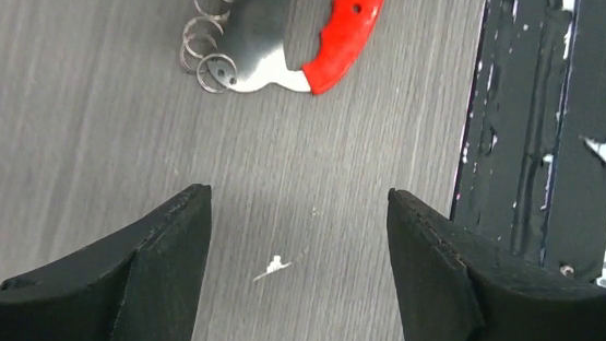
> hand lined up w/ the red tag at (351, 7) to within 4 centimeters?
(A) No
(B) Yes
A
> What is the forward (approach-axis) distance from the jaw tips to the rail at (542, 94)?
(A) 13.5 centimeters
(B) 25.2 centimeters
A
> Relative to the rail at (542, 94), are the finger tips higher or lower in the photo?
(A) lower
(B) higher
A
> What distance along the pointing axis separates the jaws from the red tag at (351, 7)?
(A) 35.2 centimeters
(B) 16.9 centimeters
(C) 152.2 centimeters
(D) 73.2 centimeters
B
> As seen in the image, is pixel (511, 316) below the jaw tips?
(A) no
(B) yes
B
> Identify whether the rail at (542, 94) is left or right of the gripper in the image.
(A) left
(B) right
B
